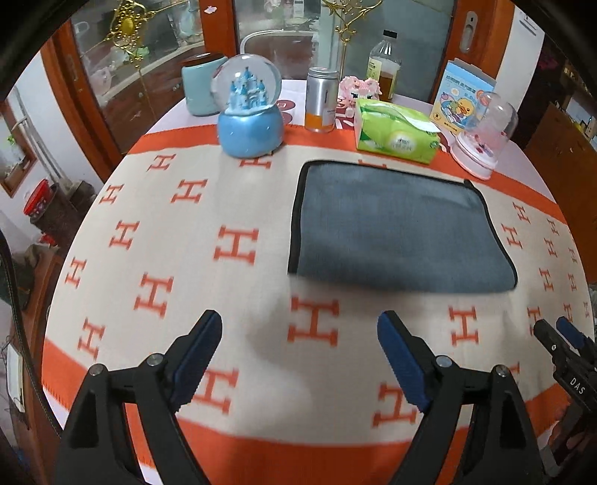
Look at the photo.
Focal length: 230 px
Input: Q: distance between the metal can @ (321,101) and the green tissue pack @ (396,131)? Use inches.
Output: Roughly 5 in in a straight line.
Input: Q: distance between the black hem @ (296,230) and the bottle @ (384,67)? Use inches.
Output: Roughly 18 in in a straight line.
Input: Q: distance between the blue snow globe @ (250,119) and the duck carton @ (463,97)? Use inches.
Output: Roughly 19 in in a straight line.
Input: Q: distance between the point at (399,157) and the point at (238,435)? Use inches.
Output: Roughly 17 in in a straight line.
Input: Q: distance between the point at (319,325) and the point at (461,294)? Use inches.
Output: Roughly 7 in in a straight line.
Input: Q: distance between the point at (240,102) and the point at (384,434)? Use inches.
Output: Roughly 16 in in a straight line.
